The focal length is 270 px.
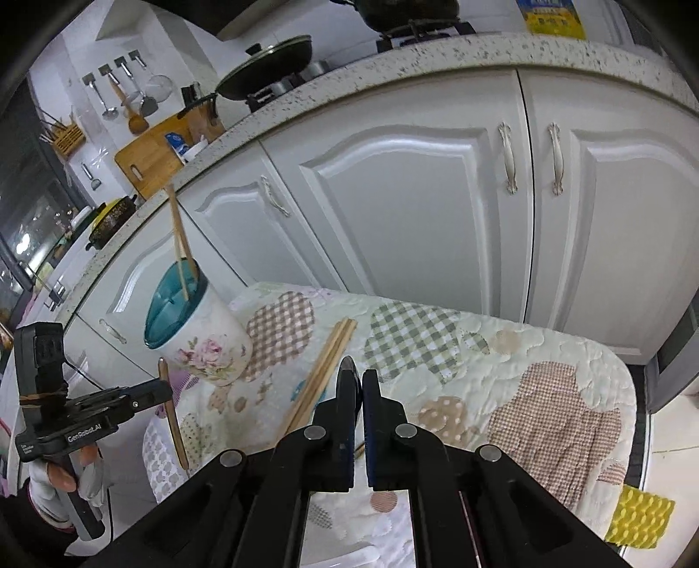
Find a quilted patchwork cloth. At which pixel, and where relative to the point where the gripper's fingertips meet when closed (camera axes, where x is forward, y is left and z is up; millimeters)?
(503, 372), offset (71, -128, -17)

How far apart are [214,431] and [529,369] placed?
350 millimetres

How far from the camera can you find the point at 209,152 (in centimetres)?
43.5

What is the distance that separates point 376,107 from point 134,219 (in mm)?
688

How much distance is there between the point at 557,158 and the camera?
234mm

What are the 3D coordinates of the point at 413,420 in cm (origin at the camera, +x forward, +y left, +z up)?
(21.0, -5.2, -9.3)

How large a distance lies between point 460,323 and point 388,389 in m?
0.094

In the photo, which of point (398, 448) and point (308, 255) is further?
point (308, 255)

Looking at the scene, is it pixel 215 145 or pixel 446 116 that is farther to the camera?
pixel 215 145

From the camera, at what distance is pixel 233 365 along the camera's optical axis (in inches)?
12.42

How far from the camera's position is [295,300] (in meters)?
0.376

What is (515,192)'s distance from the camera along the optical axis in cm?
31.4

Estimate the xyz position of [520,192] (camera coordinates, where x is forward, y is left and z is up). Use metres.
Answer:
(0.309, -0.246, 0.171)

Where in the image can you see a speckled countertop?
(437, 56)

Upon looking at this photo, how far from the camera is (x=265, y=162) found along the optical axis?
448mm

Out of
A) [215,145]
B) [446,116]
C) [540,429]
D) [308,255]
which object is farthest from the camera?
[308,255]

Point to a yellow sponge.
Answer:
[639,516]

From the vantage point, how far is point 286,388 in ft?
0.933

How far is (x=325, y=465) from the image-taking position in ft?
0.236

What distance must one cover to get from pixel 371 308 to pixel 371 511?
214 millimetres
